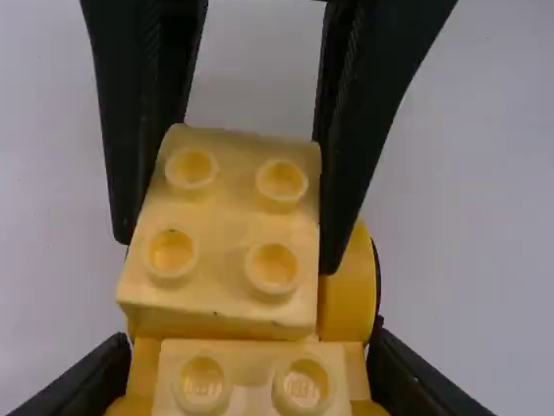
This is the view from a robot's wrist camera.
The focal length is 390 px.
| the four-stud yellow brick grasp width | 32 millimetres |
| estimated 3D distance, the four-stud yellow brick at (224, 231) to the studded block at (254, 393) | 26 millimetres |
